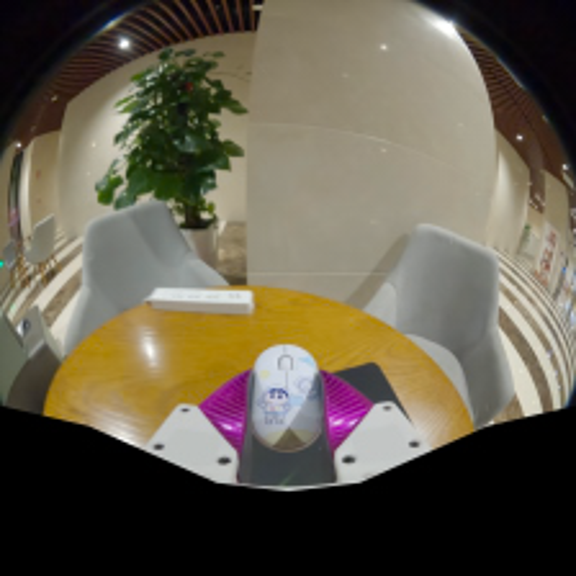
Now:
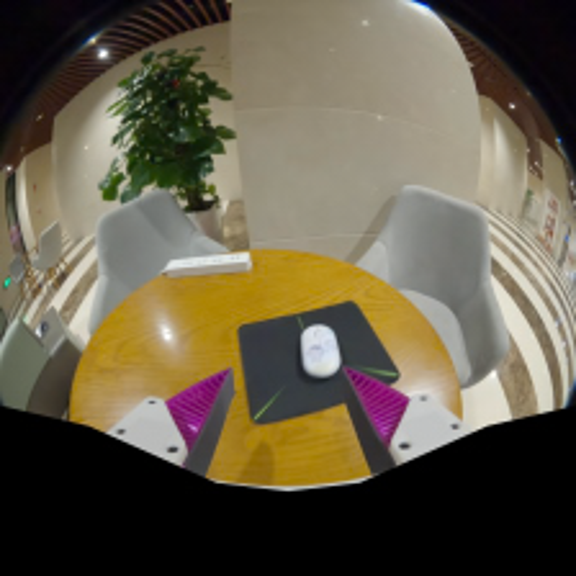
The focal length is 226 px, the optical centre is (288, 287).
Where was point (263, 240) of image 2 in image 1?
[262, 271]
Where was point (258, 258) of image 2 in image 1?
[261, 299]
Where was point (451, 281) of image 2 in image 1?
[457, 327]
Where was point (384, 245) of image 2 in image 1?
[394, 288]
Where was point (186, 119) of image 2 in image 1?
[194, 128]
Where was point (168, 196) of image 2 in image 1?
[164, 209]
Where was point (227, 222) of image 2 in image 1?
[222, 244]
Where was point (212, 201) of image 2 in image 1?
[209, 220]
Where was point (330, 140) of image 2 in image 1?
[347, 167]
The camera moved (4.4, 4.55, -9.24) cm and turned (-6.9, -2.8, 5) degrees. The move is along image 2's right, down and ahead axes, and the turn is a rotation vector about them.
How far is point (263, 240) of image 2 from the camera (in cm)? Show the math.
In image 1: (262, 271)
Lens distortion: small
Without the rotation = (262, 271) rotated by (6.9, 2.8, -5) degrees = (270, 245)
Disparity in x = 270 - 263 = 7 px, too small to triangulate
Depth by eye ≈ 104.8 cm
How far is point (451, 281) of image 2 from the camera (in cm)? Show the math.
In image 1: (457, 327)
Lens distortion: too large to triangulate
Depth by eye ≈ 83.7 cm
